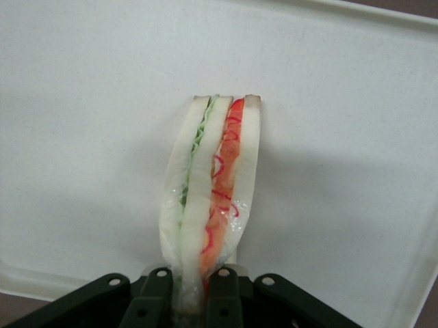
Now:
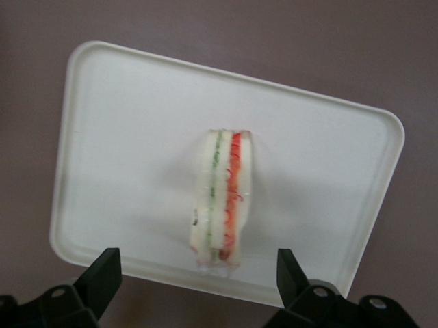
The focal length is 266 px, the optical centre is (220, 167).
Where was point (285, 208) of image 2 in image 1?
[314, 203]
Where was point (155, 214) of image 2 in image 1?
[117, 218]
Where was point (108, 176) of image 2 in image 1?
[40, 165]
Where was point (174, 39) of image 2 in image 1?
out of view
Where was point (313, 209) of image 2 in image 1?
[358, 204]
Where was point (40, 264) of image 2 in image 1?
out of view
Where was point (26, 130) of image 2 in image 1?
out of view
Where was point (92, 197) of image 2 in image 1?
[21, 197]
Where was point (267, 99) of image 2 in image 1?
[282, 25]
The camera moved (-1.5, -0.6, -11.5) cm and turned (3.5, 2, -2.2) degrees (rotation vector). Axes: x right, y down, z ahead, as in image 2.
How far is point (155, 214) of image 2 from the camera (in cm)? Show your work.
Match in image 1: (117, 218)
Lens distortion: small
Without the rotation = (117, 218) rotated by (-3.5, -2, 2.2) degrees = (102, 232)
Shift in x = 102 - 155 = -53 px
Pixels from centre = 102 - 220 = -118 px
Depth = (focal length · move right - pixels from centre · move ahead) / shift = (266 · (-1.5) - (-118) · (-11.5)) / (-53) = (-399 - 1357) / (-53) = -1756 / (-53) = 33.1 cm
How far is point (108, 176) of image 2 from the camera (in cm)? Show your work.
Match in image 1: (40, 165)
Lens distortion: small
Without the rotation = (40, 165) rotated by (-3.5, -2, 2.2) degrees = (26, 174)
Shift in x = 26 - 108 = -82 px
Pixels from centre = 26 - 220 = -194 px
Depth = (focal length · move right - pixels from centre · move ahead) / shift = (266 · (-1.5) - (-194) · (-11.5)) / (-82) = (-399 - 2231) / (-82) = -2630 / (-82) = 32.1 cm
